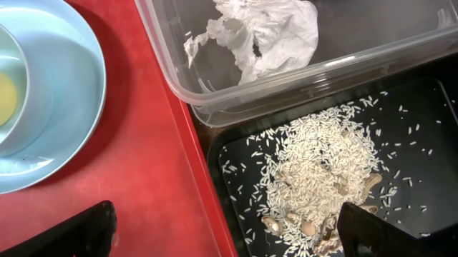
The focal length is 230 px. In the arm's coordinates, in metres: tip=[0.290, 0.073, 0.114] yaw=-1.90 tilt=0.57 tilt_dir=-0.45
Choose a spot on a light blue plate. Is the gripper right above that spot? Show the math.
Light blue plate: pixel (51, 31)
Where the gripper would land: (217, 183)
Error right in the picture ≈ -0.159 m
Error up in the picture ≈ 0.141 m
Picture right, in the arm's axes = (cos(yaw), sin(yaw)) = (cos(-1.90), sin(-1.90)) = (-0.323, -0.946)
Picture up, in the arm's axes = (-sin(yaw), cos(yaw)) = (0.946, -0.323)
Move = error right × picture right + error up × picture up = -0.159 × (-0.323, -0.946) + 0.141 × (0.946, -0.323) = (0.185, 0.105) m
Goal = tip + move = (0.290, 0.073) + (0.185, 0.105) = (0.475, 0.178) m
Length of the move = √(0.185² + 0.105²) = 0.213 m
Lined up (within 0.02 m)? 0.213 ≥ 0.02, so no
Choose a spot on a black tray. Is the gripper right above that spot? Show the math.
Black tray: pixel (422, 89)
Where the gripper would land: (217, 183)
Error right in the picture ≈ 0.211 m
Error up in the picture ≈ 0.095 m
Picture right, in the arm's axes = (cos(yaw), sin(yaw)) = (cos(-1.90), sin(-1.90)) = (-0.323, -0.946)
Picture up, in the arm's axes = (-sin(yaw), cos(yaw)) = (0.946, -0.323)
Move = error right × picture right + error up × picture up = 0.211 × (-0.323, -0.946) + 0.095 × (0.946, -0.323) = (0.022, -0.230) m
Goal = tip + move = (0.290, 0.073) + (0.022, -0.230) = (0.312, -0.157) m
Length of the move = √(0.022² + (-0.230)²) = 0.231 m
Lined up (within 0.02 m)? 0.231 ≥ 0.02, so no
